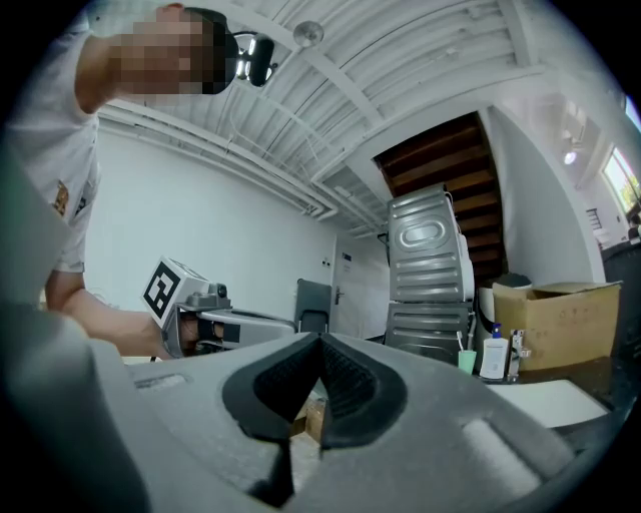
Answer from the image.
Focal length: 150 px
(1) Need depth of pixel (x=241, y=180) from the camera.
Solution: Pixel (x=241, y=180) lies at roughly 1.89 m from the camera.
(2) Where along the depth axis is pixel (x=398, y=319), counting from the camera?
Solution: Seen from the camera, pixel (x=398, y=319) lies at a depth of 0.91 m.
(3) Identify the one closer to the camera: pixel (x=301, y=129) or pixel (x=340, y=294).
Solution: Of the two, pixel (x=301, y=129) and pixel (x=340, y=294), the one nearest the camera is pixel (x=301, y=129).
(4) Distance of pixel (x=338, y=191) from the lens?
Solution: The distance between the camera and pixel (x=338, y=191) comes out to 2.09 m.
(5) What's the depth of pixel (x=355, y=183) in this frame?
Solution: In camera coordinates, pixel (x=355, y=183) has a depth of 2.24 m.
